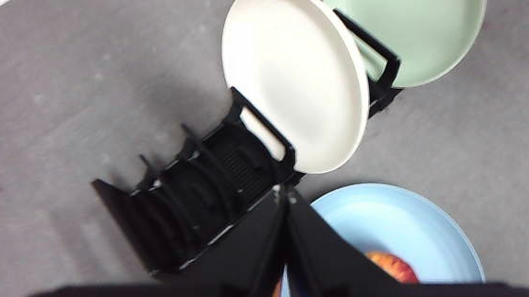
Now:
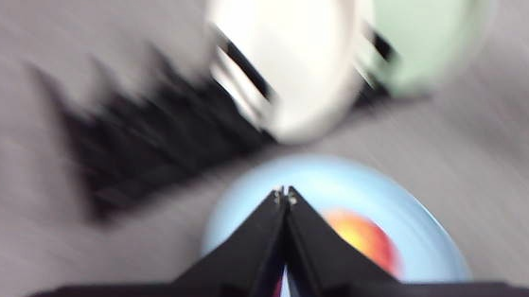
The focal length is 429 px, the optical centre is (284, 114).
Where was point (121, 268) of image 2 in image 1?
out of view
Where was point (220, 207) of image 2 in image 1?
hidden
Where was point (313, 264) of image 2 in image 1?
on the gripper
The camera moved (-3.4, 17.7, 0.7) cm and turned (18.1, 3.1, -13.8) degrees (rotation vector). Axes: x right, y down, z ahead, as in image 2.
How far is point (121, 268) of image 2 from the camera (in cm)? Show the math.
Match in image 1: out of view, so can't triangulate
Depth ≈ 34.4 cm
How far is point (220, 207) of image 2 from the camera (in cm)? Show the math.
Match in image 1: hidden, so can't triangulate
Depth ≈ 39.1 cm
